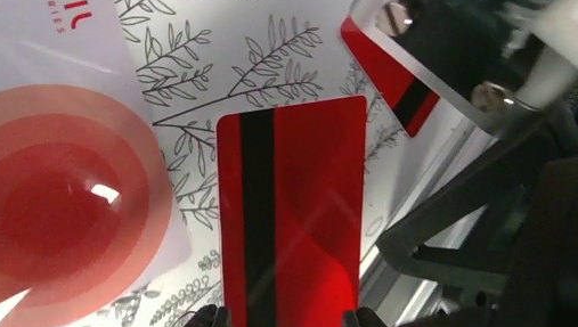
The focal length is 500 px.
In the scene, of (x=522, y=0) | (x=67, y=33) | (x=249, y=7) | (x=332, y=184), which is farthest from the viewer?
(x=332, y=184)

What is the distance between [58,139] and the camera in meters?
0.100

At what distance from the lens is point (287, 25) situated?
0.128m

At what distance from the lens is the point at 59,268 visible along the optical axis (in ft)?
0.350

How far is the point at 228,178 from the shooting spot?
12.9cm

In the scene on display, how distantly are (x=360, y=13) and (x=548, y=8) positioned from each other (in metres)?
0.030

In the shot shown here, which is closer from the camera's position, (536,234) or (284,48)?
(536,234)

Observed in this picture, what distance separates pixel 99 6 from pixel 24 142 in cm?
3.1

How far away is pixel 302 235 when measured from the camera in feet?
0.493

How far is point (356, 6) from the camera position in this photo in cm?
8.7

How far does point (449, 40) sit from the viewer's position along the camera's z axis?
78 mm

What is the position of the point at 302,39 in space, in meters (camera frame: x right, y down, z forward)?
(0.004, -0.033, 0.133)

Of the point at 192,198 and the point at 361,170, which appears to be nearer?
the point at 192,198

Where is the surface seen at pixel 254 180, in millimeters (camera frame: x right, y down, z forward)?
(-9, 5, 134)

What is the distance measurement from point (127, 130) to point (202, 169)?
0.022 m

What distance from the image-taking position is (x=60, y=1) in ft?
0.308

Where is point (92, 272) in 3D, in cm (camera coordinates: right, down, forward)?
(-4.5, 2.5, 11.2)

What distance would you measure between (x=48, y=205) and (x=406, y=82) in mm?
113

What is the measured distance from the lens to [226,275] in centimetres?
13.6

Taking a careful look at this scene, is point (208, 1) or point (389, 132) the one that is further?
point (389, 132)

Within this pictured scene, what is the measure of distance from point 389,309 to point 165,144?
11.5cm

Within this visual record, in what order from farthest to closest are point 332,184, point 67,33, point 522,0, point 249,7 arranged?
point 332,184 > point 249,7 > point 67,33 > point 522,0

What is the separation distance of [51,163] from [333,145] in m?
0.079
